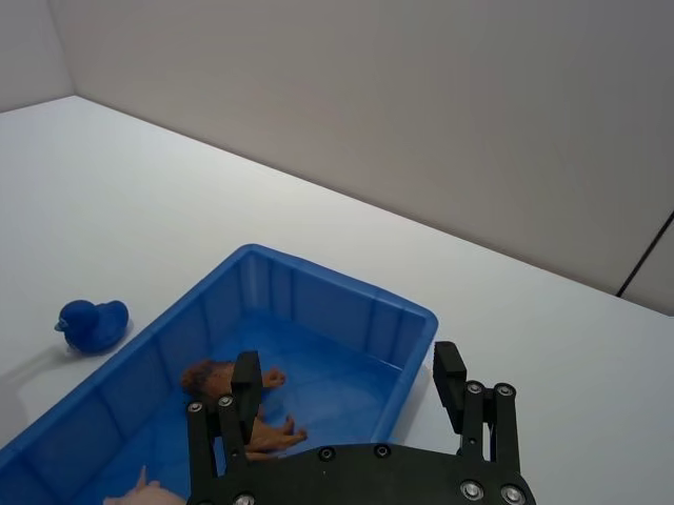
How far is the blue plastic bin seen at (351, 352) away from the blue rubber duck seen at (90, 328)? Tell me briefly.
21 cm or so.
